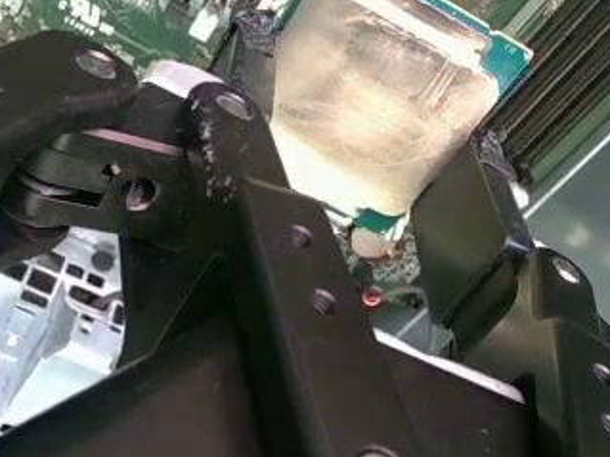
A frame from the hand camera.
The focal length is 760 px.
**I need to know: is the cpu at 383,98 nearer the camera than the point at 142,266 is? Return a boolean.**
False

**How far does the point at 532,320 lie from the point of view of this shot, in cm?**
10.7

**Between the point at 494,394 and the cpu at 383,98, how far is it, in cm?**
6.7

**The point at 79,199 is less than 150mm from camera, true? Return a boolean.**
True

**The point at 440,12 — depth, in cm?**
13.6

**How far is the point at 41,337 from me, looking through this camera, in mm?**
270

